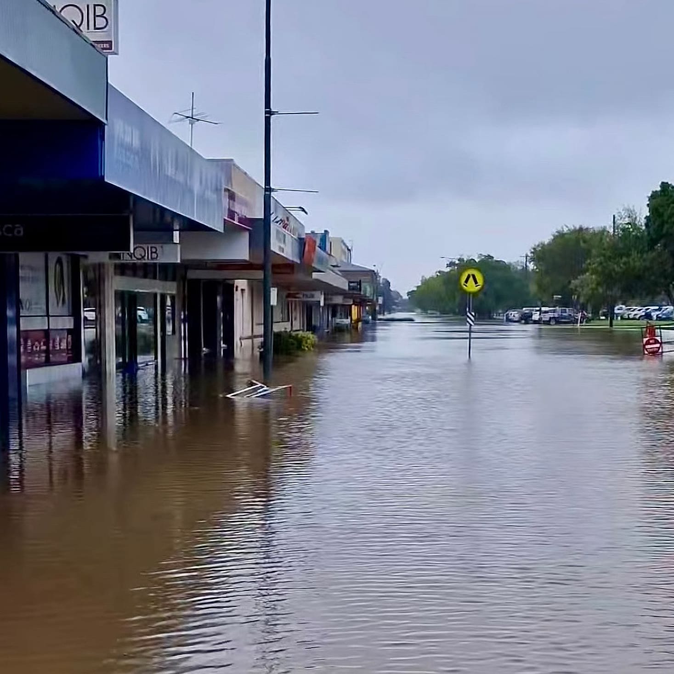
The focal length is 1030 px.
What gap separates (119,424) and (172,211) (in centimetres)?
342

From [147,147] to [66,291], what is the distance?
9.18 m

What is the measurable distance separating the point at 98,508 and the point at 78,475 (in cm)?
172

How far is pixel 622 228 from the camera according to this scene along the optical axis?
64.9 m

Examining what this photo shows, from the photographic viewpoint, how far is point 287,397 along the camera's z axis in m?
19.5

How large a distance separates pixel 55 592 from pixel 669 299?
59916 millimetres

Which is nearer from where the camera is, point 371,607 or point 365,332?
point 371,607

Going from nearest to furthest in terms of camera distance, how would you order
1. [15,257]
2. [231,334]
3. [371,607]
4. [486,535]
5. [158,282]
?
1. [371,607]
2. [486,535]
3. [15,257]
4. [158,282]
5. [231,334]

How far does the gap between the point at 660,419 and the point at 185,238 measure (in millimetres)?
12333

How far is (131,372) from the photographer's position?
2581 centimetres

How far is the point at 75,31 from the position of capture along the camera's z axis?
10.2 m

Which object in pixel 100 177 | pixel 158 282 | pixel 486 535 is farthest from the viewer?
pixel 158 282

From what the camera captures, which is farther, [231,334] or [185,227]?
[231,334]

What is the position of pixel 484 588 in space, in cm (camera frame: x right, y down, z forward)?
(96, 164, 669)

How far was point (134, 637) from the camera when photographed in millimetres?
5719

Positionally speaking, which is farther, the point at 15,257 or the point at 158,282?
the point at 158,282

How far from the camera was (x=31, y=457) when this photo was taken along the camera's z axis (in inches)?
468

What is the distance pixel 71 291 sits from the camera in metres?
22.5

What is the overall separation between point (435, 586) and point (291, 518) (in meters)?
2.34

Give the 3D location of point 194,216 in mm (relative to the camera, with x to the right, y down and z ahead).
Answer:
(-2415, -2049, 17406)

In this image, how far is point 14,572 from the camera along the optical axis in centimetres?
706

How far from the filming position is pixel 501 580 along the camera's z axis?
6.86 m

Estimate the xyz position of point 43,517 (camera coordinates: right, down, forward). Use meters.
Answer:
(-2.50, 1.54, 8.76)
